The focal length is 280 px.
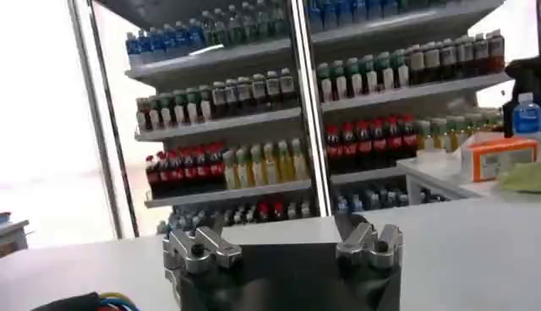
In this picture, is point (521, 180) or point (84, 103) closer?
point (521, 180)

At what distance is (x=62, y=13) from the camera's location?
6.729 ft

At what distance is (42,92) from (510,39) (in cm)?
328.6

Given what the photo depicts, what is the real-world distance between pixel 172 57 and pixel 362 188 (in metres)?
1.256

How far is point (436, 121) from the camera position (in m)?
1.323

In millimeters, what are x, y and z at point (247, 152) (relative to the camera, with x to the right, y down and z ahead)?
(-137, -43, 1458)

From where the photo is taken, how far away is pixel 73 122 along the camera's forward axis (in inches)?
85.75

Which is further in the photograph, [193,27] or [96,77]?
[96,77]

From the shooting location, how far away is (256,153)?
143.0 cm

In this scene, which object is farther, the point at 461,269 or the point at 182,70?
the point at 182,70

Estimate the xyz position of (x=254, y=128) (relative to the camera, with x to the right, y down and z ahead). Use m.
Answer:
(-0.116, -0.196, 1.727)

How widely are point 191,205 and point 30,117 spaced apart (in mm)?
1644

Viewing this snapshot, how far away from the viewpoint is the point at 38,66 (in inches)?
83.93

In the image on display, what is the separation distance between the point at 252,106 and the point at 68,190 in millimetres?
1829

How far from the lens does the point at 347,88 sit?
1.383 meters

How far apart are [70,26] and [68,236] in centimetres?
164.7

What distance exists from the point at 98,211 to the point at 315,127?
198.1 cm

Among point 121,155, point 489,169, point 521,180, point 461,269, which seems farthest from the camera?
point 121,155

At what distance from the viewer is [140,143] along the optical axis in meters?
2.133

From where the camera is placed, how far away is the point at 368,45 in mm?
1508

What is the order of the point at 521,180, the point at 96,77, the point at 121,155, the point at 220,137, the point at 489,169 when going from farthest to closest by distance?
the point at 96,77 → the point at 220,137 → the point at 121,155 → the point at 489,169 → the point at 521,180

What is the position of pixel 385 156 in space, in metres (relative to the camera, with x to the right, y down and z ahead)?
(0.544, -0.020, 1.364)

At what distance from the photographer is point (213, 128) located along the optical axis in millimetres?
1429
